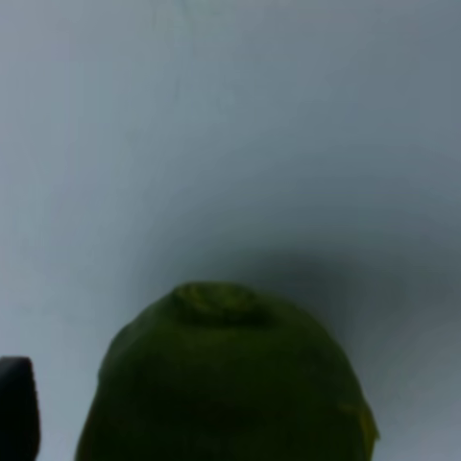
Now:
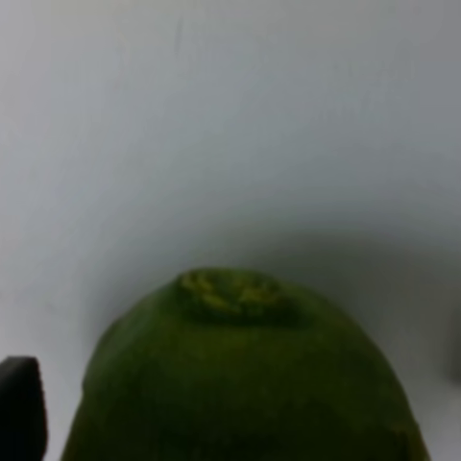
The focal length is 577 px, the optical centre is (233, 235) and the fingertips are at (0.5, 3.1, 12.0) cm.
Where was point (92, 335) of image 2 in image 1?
[109, 336]
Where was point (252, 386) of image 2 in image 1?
[230, 374]
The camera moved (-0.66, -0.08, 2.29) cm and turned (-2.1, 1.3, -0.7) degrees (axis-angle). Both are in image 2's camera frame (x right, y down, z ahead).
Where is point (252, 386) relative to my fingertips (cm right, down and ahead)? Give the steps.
Match in image 1: (230, 374)
Lens distortion: small
Corrected for the turn = (230, 374) rotated by (2.1, -1.3, 0.7) degrees = (215, 352)
Shift in x = 215 - 252 = -37 px
Pixels from centre = 215 - 233 = -18 px
Depth = (focal length * move right - pixels from centre * move ahead) / shift = (577 * (-0.66) - (-18) * 2.29) / (-37) = (-380.82 - (-41.22)) / (-37) = -339.6 / (-37) = 9.2 cm
Right of the camera = (x - centre x) * depth / focal length = (252 - 233) * 9.2 / 577 = 0.3 cm
Down from the camera = (y - centre y) * depth / focal length = (386 - 235) * 9.2 / 577 = 2.4 cm
Offset = (right, down, depth) - fingertips = (0.3, 2.4, 9.2) - (0.5, 3.1, 12.0) = (-0.2, -0.7, -2.8) cm
Between the fingers? maybe
